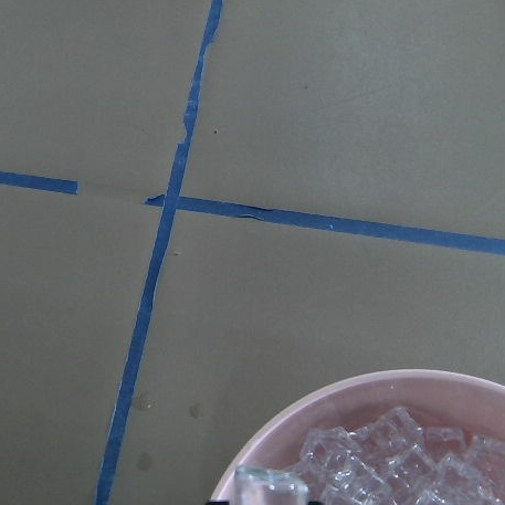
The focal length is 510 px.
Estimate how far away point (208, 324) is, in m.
0.342
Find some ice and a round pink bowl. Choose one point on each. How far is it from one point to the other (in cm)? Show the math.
Ice: at (270, 495), depth ≈ 16.3 cm
Round pink bowl: at (439, 398), depth ≈ 24.8 cm
Difference across the image ≈ 9.1 cm
Depth difference = 24.8 - 16.3 = 8.5 cm
Distance = √(difference across the image² + depth difference²) = √(9.1² + 8.5²) = 12.5 cm
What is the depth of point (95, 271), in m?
0.361
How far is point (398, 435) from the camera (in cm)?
27.1
